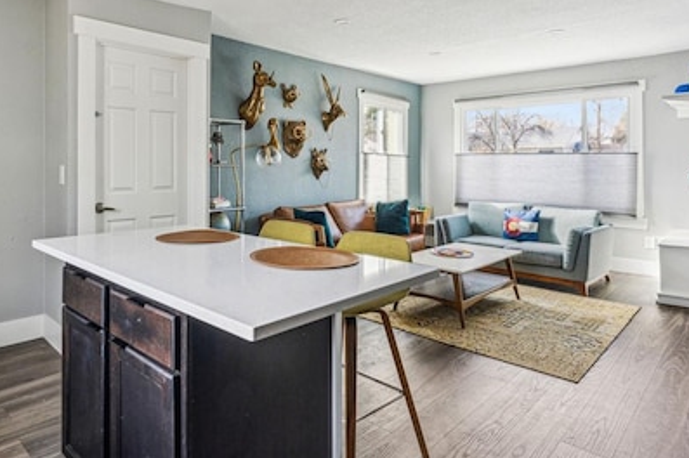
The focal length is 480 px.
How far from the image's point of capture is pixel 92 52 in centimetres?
276

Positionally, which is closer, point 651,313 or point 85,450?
point 85,450

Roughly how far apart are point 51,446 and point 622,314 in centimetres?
420

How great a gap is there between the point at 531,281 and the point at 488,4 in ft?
9.60

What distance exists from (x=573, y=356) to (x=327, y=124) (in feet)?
11.2

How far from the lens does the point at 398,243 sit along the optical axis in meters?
2.10

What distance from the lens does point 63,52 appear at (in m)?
2.74

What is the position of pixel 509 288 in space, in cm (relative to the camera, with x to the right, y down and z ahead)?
(152, 54, 500)

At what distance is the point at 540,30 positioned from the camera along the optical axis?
444 centimetres

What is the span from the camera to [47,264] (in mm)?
3108

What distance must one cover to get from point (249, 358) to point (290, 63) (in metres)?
4.29

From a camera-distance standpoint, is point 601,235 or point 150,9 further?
point 601,235

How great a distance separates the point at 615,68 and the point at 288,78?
3820 mm

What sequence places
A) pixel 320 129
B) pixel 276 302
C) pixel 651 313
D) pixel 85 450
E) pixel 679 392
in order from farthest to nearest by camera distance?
pixel 320 129
pixel 651 313
pixel 679 392
pixel 85 450
pixel 276 302

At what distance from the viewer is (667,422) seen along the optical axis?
2660mm

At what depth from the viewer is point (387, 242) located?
211 centimetres

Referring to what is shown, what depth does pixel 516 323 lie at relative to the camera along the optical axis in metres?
3.97

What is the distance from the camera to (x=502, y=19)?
4.07m

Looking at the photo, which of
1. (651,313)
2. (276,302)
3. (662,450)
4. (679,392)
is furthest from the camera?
(651,313)

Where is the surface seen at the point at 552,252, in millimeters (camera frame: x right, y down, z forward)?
(1947, 184, 5048)

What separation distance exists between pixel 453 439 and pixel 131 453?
145cm

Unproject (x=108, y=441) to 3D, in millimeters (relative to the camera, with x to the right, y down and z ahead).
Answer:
(-818, 725, 1613)

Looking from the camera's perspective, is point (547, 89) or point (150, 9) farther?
point (547, 89)
